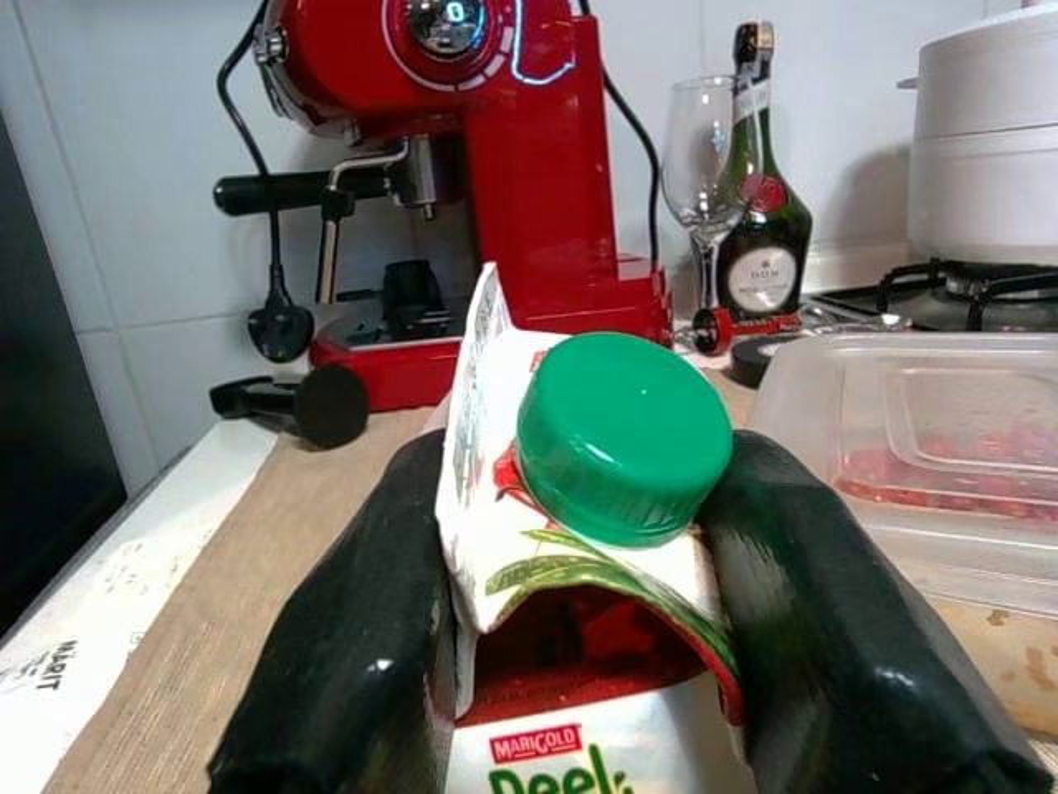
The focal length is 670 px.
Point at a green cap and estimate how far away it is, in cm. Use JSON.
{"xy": [622, 425], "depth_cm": 7.7}
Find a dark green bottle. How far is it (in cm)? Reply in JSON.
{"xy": [762, 255], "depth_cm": 55.6}
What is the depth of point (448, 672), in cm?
6.9
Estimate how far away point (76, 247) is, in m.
0.587
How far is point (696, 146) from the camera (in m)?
0.536
